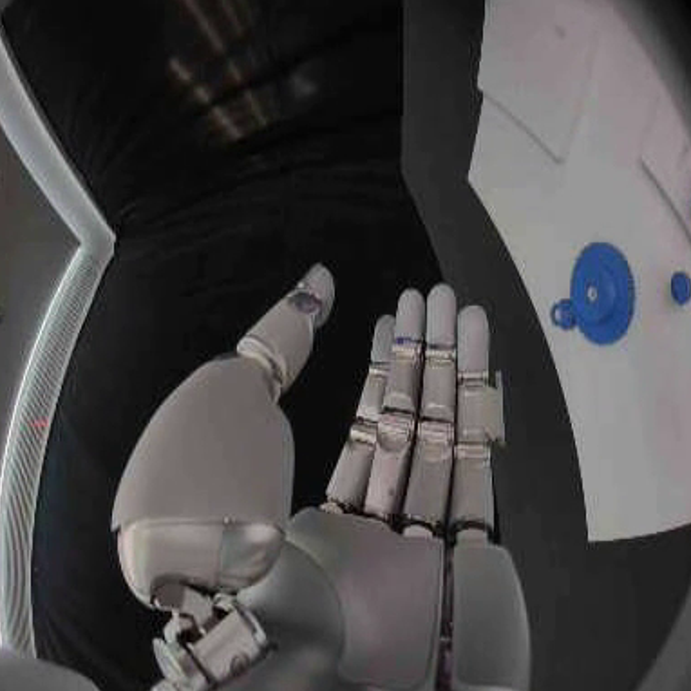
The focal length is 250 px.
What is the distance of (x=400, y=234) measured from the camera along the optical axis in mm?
880

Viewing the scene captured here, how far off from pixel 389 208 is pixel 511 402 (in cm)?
80.8

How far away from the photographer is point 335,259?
2.784 ft

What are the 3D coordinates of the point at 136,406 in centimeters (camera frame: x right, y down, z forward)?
(-74.8, 16.5, 67.2)

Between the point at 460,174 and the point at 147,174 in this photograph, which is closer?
the point at 460,174

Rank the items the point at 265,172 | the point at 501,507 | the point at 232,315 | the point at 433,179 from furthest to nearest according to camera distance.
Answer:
the point at 265,172, the point at 232,315, the point at 433,179, the point at 501,507

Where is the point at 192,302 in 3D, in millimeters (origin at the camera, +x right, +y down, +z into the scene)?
(-577, -140, 823)

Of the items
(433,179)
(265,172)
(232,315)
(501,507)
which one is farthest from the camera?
(265,172)

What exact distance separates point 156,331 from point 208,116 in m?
0.790

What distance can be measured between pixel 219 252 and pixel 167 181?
54.6 cm

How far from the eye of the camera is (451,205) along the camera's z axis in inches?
16.61

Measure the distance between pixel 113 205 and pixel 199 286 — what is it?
2.869 feet

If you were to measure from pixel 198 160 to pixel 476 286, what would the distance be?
125.9 centimetres

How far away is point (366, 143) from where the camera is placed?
104.8cm

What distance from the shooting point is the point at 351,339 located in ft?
2.386

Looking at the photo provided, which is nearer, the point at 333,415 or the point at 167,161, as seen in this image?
the point at 333,415

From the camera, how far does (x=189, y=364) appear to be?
722 millimetres

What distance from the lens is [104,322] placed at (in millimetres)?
838

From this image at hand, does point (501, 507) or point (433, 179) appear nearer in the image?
point (501, 507)

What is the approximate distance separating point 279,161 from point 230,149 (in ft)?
0.792

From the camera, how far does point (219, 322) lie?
0.777 meters

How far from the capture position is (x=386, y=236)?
880 millimetres

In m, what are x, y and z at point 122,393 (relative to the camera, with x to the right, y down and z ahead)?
(-0.856, 0.134, 0.693)
